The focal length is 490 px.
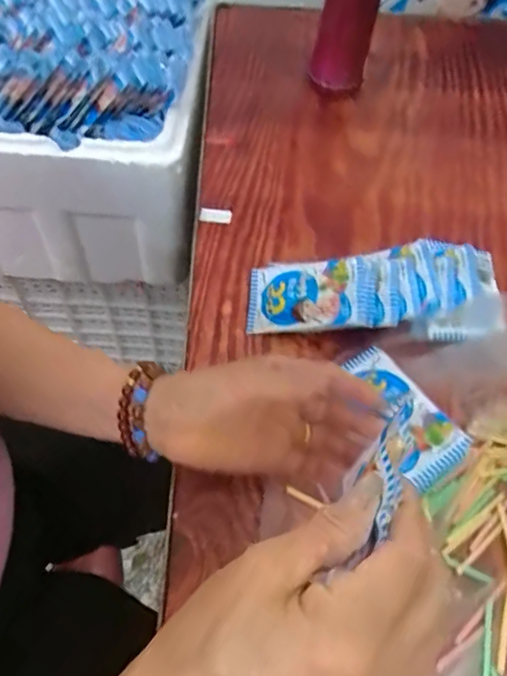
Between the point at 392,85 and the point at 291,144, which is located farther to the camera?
the point at 392,85

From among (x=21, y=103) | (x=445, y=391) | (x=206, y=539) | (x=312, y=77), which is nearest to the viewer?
(x=206, y=539)

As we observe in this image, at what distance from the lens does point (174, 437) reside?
1.055ft

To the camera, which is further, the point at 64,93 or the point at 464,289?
the point at 64,93

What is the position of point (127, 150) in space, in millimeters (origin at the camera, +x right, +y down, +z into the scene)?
(-134, -198, 506)

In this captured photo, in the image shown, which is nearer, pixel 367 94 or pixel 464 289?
pixel 464 289

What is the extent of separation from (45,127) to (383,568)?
0.600 meters

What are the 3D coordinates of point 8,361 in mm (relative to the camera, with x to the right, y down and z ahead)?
(-184, 18, 363)

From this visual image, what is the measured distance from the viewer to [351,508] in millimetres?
213

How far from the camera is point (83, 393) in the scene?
13.14 inches

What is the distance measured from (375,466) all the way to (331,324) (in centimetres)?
20.9

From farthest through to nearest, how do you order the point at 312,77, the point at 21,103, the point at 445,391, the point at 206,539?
the point at 312,77 → the point at 21,103 → the point at 445,391 → the point at 206,539

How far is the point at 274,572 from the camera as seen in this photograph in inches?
7.77

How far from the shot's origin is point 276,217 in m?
0.517

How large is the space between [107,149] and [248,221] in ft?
0.557

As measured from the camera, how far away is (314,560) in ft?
0.651

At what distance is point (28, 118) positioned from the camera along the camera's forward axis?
22.78 inches

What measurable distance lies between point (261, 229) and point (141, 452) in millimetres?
267

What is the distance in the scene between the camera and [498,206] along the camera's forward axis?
0.549 meters

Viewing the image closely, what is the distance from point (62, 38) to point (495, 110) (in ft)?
1.885

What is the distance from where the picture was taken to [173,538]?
0.348 m

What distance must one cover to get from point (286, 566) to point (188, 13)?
0.705m

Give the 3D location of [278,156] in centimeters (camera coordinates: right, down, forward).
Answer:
(3.0, -21.2, 56.5)
